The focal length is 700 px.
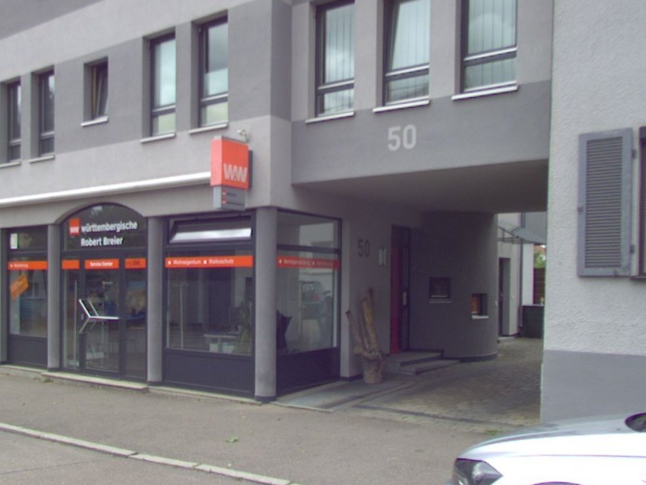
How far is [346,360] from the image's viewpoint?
11719 millimetres

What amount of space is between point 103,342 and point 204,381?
5142mm

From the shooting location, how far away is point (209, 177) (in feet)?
33.2

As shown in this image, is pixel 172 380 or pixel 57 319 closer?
pixel 172 380

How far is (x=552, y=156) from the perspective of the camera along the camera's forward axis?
7.76 m

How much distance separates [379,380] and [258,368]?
8.35 feet

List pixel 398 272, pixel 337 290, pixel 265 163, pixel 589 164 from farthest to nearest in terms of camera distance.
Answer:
pixel 398 272, pixel 337 290, pixel 265 163, pixel 589 164

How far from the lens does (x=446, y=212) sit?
14.3m

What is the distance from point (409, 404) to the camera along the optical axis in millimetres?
9826

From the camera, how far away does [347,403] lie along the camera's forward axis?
9.91 meters

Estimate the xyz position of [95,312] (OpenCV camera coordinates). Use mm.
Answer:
(-4373, 1309, 12932)

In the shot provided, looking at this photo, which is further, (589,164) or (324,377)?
(324,377)

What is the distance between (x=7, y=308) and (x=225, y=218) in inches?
204

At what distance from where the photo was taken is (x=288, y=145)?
33.9 feet

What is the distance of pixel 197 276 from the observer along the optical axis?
16640 millimetres

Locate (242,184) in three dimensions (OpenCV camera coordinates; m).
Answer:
(-1.13, -0.79, 9.79)

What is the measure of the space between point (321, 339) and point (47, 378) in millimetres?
5052

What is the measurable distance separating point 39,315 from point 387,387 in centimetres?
759

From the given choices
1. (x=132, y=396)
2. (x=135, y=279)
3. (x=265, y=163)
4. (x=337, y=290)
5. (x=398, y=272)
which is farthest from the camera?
(x=135, y=279)

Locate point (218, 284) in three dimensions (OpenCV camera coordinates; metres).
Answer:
(-3.01, 1.18, 20.06)

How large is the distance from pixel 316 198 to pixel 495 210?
4.75 m

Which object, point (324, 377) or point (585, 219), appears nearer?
point (585, 219)

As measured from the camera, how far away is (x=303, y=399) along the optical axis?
401 inches
